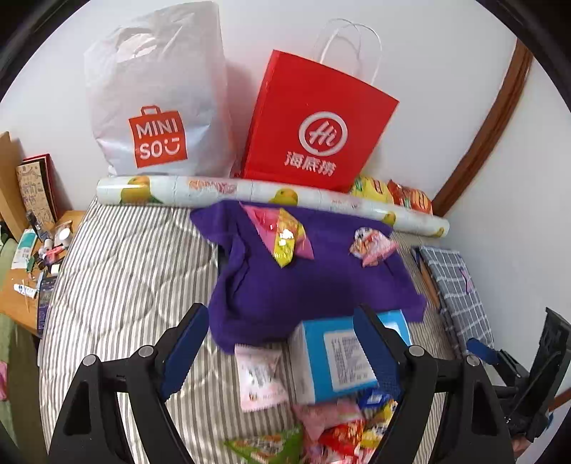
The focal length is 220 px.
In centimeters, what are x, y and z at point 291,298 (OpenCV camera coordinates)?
(1.3, 7.0, 29.9)

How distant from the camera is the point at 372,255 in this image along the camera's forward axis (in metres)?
0.356

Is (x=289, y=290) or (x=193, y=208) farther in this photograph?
(x=193, y=208)

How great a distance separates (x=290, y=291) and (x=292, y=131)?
0.255 m

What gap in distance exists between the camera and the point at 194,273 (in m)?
0.282

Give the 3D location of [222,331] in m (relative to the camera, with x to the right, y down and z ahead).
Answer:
(-0.063, 0.089, 0.215)

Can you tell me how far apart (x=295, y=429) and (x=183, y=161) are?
0.395 meters

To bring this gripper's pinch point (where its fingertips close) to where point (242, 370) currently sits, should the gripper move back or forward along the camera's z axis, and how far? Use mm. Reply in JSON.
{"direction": "forward", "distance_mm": 78}

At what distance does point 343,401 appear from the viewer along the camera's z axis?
199mm

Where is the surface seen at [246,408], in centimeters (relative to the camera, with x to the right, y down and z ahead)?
(-3.9, 17.6, 19.2)

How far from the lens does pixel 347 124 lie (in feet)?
1.050

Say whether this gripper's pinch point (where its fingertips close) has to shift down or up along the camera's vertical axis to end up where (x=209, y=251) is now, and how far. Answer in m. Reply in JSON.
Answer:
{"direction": "up", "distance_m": 0.030}

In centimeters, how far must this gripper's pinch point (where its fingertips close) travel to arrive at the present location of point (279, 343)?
15.2

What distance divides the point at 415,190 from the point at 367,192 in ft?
0.743

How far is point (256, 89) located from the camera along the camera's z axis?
0.350 metres

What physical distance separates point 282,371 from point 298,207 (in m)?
0.263

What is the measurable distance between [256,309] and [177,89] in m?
0.311

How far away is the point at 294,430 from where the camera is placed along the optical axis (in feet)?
0.576

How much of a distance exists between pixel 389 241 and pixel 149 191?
412 mm

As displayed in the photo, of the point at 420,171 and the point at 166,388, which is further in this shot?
the point at 420,171

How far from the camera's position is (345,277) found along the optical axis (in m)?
0.353

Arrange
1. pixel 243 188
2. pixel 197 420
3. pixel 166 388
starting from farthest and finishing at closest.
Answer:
pixel 243 188, pixel 197 420, pixel 166 388

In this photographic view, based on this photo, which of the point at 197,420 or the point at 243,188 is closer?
the point at 197,420

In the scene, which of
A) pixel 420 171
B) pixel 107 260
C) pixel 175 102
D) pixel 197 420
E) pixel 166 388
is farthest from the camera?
pixel 420 171

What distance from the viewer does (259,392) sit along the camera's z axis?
7.84 inches

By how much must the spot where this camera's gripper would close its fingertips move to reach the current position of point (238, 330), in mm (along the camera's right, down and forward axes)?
(-45, 53, 89)

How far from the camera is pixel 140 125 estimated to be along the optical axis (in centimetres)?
24.0
